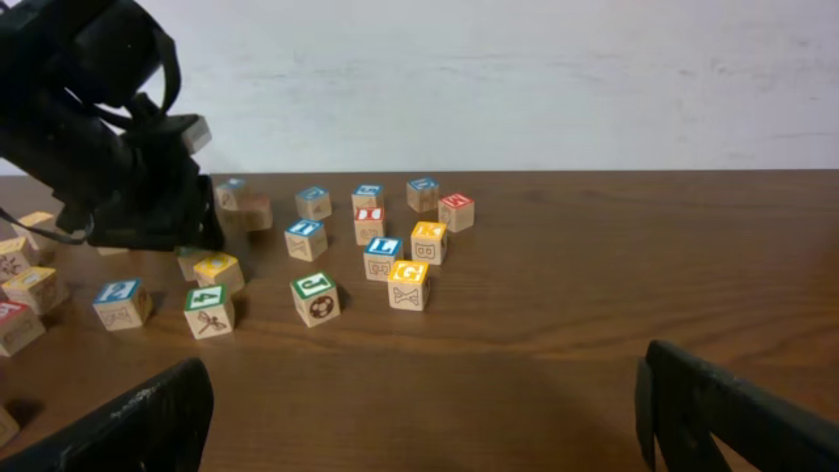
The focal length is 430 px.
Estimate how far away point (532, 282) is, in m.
0.389
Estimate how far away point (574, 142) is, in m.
0.582
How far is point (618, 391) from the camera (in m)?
0.283
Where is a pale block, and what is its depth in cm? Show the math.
Pixel: (123, 303)
Opposite edges: (119, 281), (126, 327)
Size in pixels = √((126 − 119)² + (327 − 281)²) = 47 px
Actual size ≈ 4.0 cm
Distance = focal length × actual size ÷ size in pixels = 430 × 4.0 ÷ 47 = 36.6 cm
